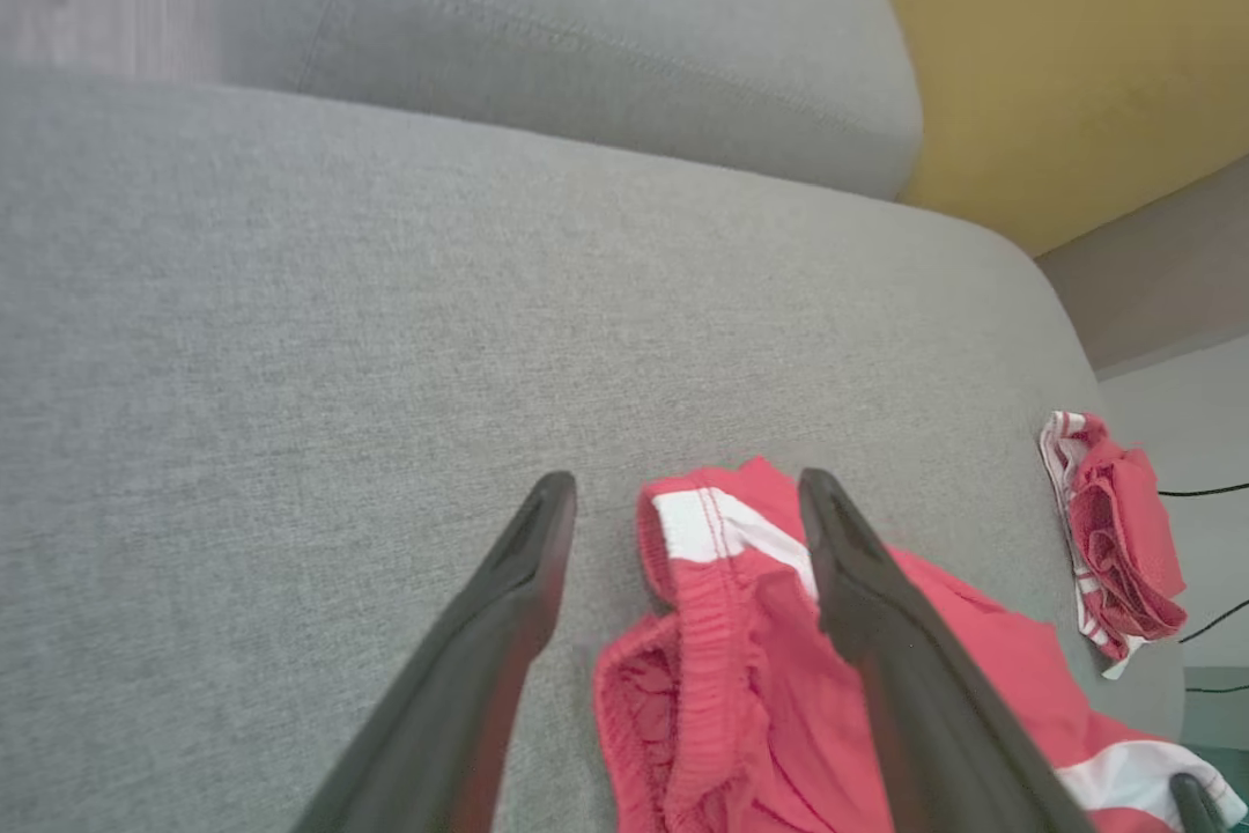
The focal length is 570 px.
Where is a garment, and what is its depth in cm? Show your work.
Pixel: (1123, 551)
Edge pixels: (1068, 548), (1169, 526)
Size in pixels = sqrt((1169 - 1068)^2 + (548 - 526)^2) = 103 px
Actual size: about 6.8 cm
Depth = focal length * actual size / size in pixels = 570 * 6.8 / 103 = 37.6 cm
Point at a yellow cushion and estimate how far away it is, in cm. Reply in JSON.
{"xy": [1096, 100], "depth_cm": 48.7}
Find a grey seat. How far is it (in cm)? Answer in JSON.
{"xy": [320, 314], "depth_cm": 17.5}
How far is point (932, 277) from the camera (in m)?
0.40
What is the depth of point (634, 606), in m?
0.19
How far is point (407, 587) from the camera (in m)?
0.16
